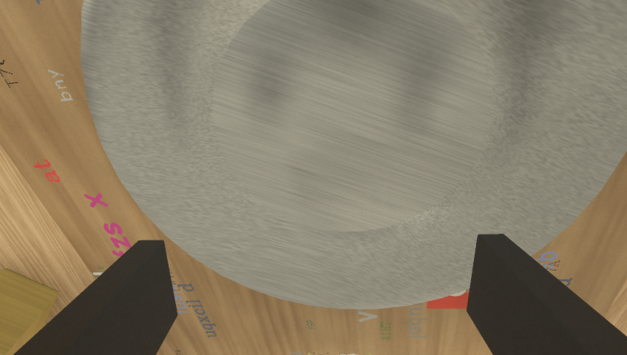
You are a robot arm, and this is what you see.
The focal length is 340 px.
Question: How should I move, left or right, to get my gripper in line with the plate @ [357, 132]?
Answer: right

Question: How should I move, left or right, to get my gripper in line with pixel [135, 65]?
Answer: left

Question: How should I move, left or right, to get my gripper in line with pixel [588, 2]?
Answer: right

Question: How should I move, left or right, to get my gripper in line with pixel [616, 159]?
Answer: right

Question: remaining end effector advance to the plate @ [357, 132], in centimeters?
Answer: 4.8 cm

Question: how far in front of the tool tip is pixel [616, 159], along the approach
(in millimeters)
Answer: 30 mm

